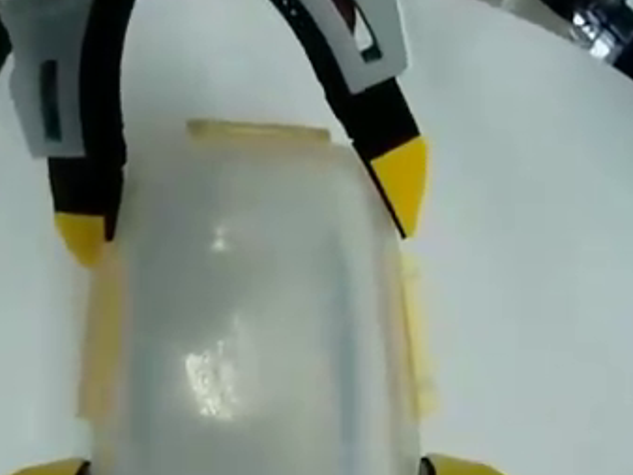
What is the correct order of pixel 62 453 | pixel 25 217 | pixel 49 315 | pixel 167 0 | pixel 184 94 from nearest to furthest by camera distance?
pixel 62 453
pixel 49 315
pixel 25 217
pixel 184 94
pixel 167 0

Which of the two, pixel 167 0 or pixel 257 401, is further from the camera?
pixel 167 0

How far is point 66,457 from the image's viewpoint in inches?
5.50

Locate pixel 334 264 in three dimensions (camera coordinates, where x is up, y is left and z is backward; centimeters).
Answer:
(-1.3, -0.9, -19.8)

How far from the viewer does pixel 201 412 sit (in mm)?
154

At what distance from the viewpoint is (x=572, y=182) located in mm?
341

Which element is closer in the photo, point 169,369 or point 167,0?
point 169,369

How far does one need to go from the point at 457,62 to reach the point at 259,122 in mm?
256

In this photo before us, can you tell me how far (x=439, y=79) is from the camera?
354 mm

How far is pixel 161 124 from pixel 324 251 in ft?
0.474

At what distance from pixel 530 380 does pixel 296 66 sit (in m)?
0.292

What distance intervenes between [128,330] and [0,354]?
0.265 feet

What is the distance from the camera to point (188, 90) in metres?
0.269

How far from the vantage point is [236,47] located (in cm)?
30.7

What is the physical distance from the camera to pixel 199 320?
17.1 cm

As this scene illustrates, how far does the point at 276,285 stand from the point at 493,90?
33.8 centimetres

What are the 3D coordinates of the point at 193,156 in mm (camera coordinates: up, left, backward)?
(45, 65, -204)

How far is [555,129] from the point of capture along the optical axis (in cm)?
38.1

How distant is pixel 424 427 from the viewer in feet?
0.630

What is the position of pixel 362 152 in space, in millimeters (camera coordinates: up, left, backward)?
(28, -15, -128)

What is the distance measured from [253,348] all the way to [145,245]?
0.072 metres

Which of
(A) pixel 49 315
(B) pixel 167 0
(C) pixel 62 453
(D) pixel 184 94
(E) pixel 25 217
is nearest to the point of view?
(C) pixel 62 453
